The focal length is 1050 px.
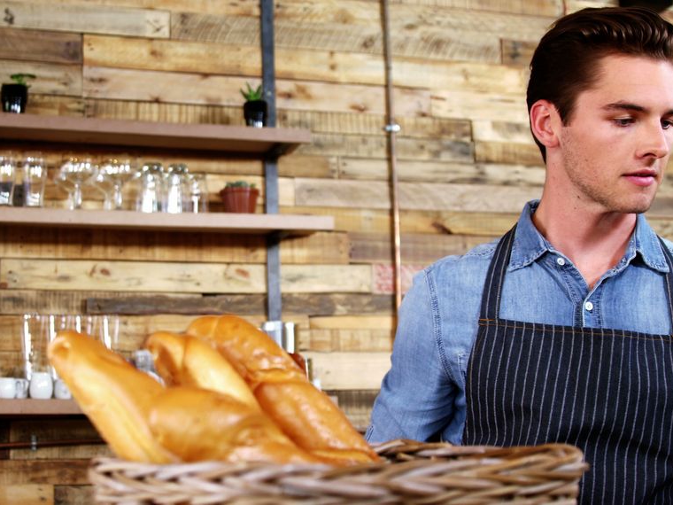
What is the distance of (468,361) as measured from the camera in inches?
59.2

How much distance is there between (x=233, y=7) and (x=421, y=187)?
2.89 ft

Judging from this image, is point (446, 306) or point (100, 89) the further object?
point (100, 89)

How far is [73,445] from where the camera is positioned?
10.4ft

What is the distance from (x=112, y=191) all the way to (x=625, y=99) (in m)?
2.06

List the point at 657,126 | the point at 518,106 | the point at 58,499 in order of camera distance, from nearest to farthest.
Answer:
the point at 657,126 → the point at 58,499 → the point at 518,106

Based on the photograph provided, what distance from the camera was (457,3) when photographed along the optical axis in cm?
380

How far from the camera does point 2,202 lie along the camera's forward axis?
3059 mm

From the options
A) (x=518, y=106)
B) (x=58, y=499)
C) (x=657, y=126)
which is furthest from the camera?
(x=518, y=106)

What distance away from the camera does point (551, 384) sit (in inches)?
56.5

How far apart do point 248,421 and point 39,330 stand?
238 cm

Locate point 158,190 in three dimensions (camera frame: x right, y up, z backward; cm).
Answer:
(-55, 19, -321)

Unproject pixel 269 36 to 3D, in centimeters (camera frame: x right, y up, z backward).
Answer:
(-22, 72, -351)

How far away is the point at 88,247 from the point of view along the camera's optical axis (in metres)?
3.26

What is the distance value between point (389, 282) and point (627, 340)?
2.13 m

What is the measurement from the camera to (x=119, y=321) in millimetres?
3261

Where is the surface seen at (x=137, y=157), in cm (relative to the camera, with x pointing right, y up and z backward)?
(-64, 31, -336)

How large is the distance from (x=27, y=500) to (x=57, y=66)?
1347 millimetres

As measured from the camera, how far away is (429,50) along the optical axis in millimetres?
3724

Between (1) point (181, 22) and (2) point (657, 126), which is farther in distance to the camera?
(1) point (181, 22)

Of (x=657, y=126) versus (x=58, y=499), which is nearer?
(x=657, y=126)

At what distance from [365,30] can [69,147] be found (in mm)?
1100

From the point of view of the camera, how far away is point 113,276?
3.27 metres
